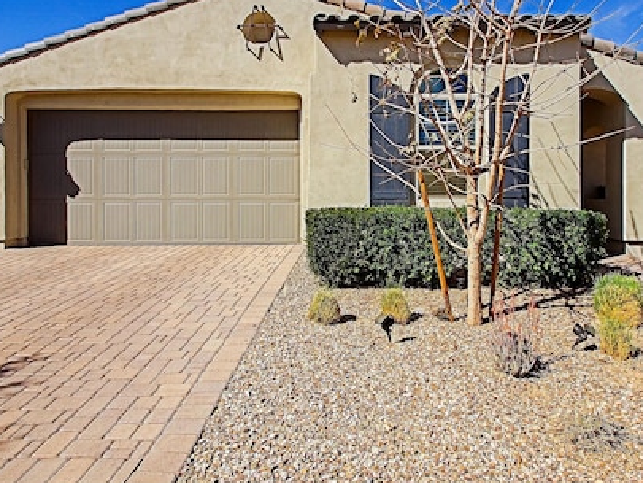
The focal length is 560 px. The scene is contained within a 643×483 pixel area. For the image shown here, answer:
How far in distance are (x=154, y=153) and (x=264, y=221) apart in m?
2.62

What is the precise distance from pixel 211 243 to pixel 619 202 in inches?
306

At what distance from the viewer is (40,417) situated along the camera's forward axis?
3644mm

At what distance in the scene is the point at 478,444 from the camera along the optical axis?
3.12m

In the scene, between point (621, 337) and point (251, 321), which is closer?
point (621, 337)

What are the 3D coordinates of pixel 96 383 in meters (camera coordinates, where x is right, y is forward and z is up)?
(-1.61, 4.20, -1.01)

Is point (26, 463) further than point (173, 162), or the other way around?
point (173, 162)

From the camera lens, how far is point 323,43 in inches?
352

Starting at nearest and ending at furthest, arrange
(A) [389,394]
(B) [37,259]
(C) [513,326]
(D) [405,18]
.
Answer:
(A) [389,394]
(C) [513,326]
(D) [405,18]
(B) [37,259]

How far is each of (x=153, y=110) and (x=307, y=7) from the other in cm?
376

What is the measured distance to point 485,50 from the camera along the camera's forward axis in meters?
5.10

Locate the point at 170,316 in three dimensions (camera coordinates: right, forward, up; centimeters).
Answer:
(-157, 601, -78)

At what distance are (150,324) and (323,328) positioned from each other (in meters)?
1.74

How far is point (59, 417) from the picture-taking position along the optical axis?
11.9 ft

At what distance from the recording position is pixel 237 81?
10.6 meters

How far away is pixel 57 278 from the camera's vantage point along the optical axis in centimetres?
826

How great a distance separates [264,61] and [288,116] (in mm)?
1254

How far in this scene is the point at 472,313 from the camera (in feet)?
17.3

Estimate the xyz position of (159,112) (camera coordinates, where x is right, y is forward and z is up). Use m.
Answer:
(-3.27, 11.40, 2.64)

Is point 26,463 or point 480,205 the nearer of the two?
point 26,463

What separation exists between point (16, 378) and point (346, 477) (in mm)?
2764

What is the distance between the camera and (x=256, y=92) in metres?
10.7

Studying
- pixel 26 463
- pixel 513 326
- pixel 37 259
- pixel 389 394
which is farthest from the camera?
pixel 37 259
